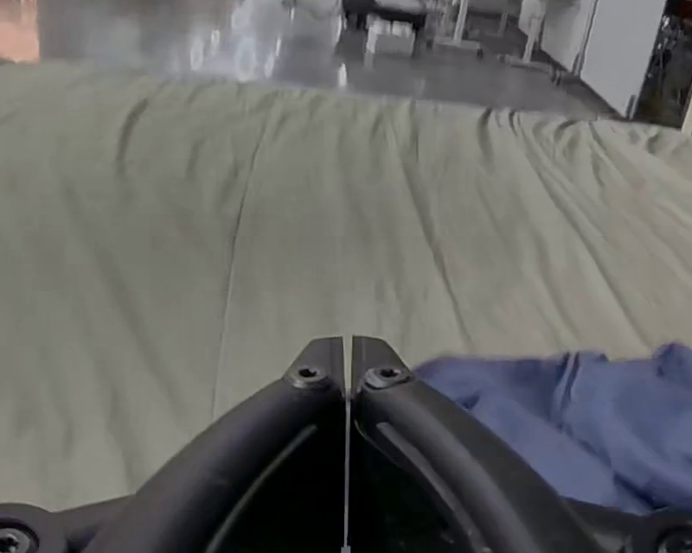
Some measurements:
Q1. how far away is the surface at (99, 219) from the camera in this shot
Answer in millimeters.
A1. Estimated at 501 mm.

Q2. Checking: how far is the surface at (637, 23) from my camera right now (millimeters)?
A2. 2370 mm, roughly.

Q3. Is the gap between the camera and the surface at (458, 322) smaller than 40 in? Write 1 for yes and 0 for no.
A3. 1

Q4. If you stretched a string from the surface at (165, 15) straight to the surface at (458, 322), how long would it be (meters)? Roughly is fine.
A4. Straight line: 4.06 m.

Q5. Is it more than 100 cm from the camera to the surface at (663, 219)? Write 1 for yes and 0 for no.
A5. 0

